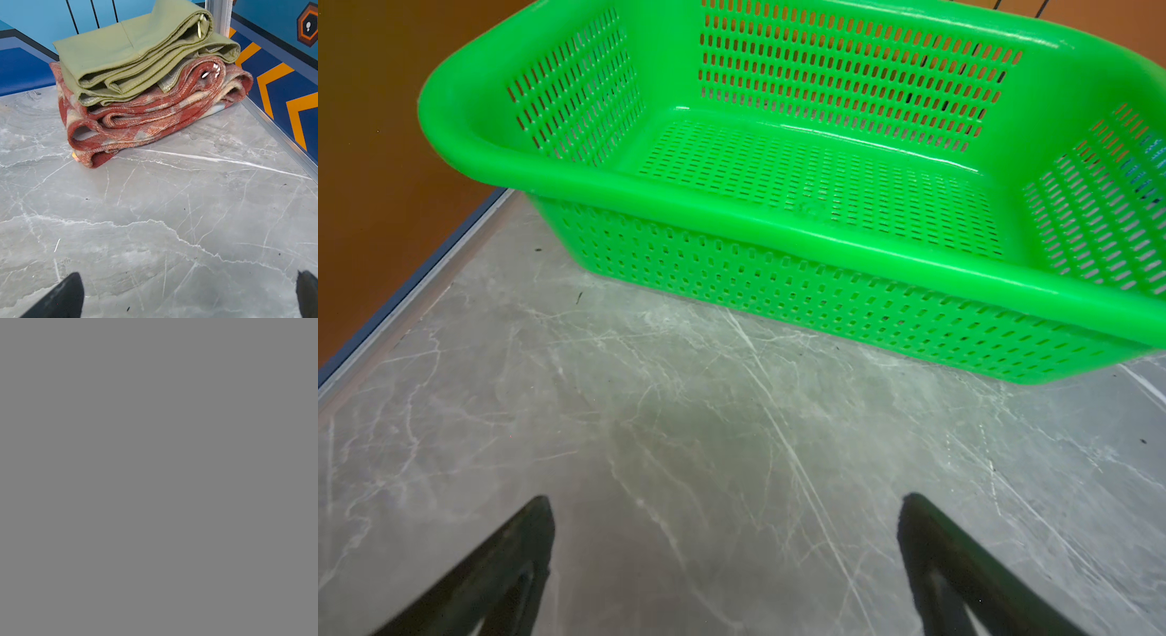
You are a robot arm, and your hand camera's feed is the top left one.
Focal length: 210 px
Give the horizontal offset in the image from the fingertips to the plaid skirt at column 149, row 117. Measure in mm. left 46
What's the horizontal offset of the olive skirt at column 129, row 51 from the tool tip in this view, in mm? left 67
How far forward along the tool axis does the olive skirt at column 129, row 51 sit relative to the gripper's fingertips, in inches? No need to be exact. 8
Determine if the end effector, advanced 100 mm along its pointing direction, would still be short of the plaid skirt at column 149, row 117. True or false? True
